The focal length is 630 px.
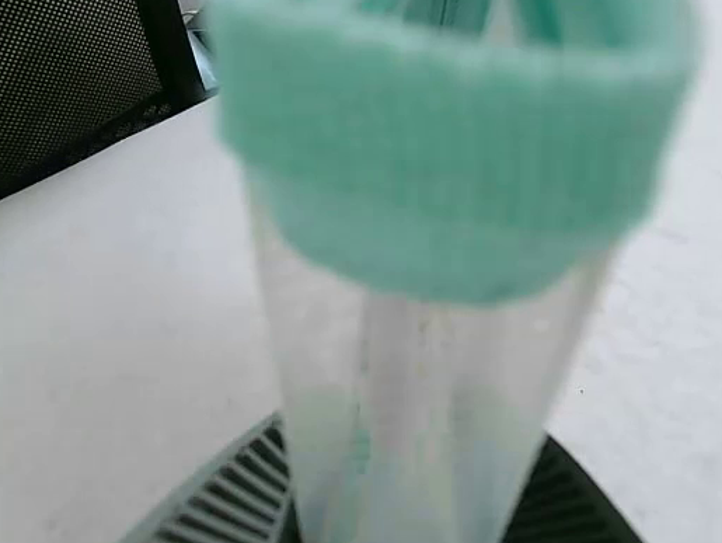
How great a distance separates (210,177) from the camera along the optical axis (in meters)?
0.378

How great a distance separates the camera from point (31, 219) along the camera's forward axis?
393mm

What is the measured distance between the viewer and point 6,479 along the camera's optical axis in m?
0.270

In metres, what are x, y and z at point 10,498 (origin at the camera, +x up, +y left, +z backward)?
(-0.093, 0.143, -0.264)

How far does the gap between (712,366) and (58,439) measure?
0.268 meters

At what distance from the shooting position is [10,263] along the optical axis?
370 mm

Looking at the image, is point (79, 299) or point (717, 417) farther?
point (79, 299)

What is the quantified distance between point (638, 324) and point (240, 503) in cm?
20.3

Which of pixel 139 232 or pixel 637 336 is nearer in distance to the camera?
pixel 637 336

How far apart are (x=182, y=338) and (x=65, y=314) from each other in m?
0.074

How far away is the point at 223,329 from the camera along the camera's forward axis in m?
0.298

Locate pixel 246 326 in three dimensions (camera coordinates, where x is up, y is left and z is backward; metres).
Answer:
(-0.025, 0.053, -0.296)

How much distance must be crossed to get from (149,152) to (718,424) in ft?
1.150

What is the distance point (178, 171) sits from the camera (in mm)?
390

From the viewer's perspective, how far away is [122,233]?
363 mm

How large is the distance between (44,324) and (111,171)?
0.120 m

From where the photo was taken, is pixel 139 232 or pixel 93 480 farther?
pixel 139 232

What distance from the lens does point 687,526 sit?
7.89 inches

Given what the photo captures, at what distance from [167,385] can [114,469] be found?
0.040 metres

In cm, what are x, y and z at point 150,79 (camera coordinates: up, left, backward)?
(18.1, 19.8, -61.0)

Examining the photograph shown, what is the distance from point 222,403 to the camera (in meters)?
0.270
